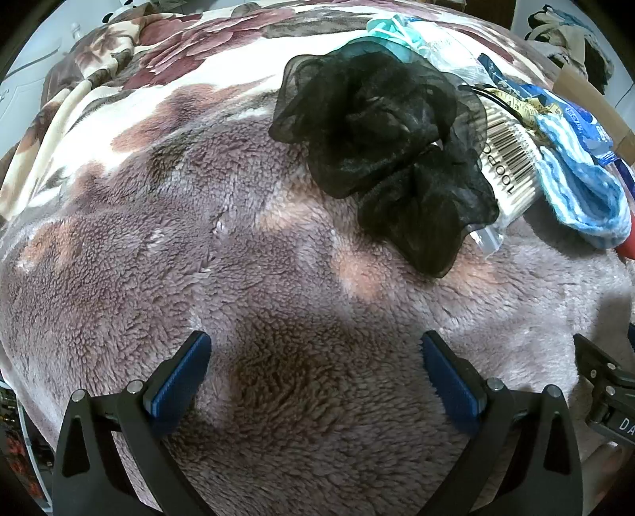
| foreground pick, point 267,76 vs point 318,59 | point 318,59 |
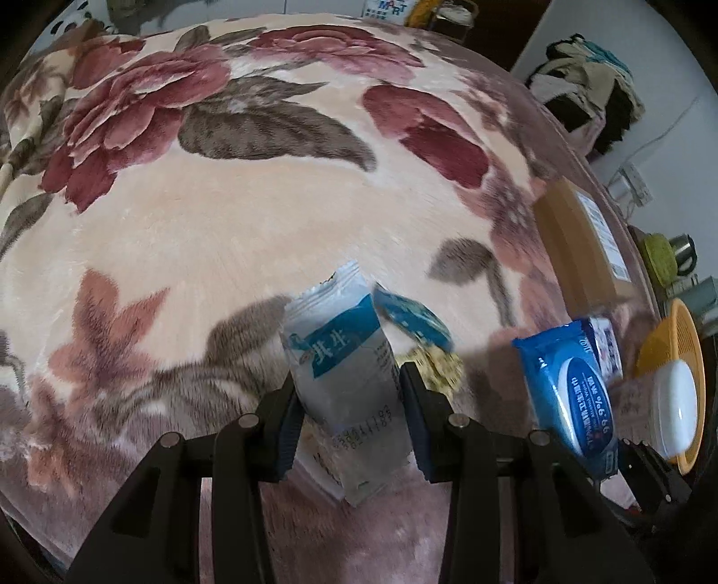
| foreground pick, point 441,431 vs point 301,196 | point 441,431 |
